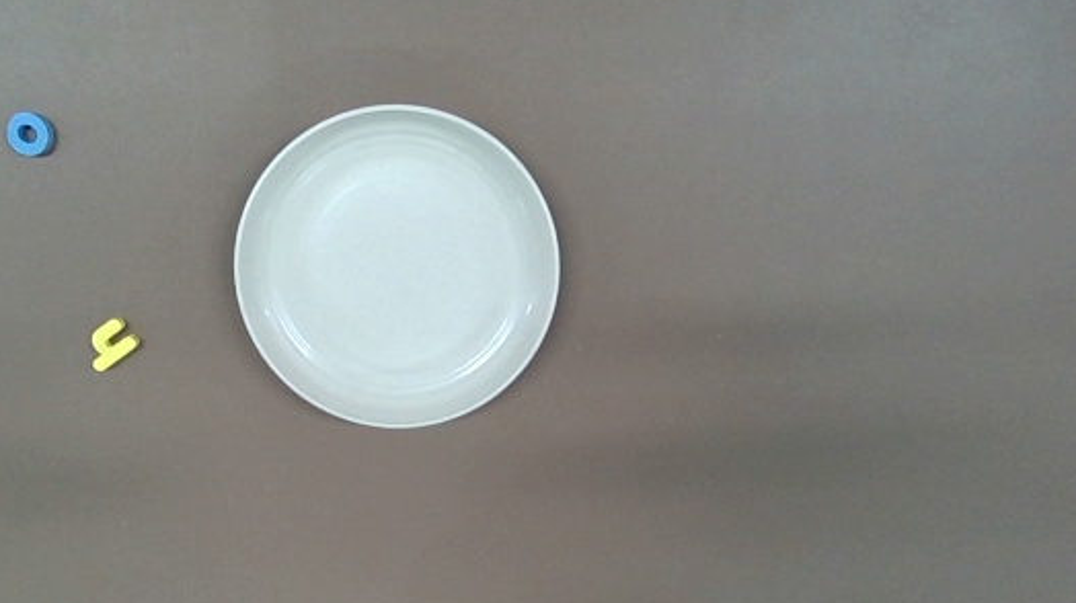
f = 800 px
[request] Would the plate located at (x=395, y=251) make it through a 10 cm-wide passage?
[reply] no
[request] Range to the plate located at (x=395, y=251) (cm)? Just the number.
[reply] 50.2
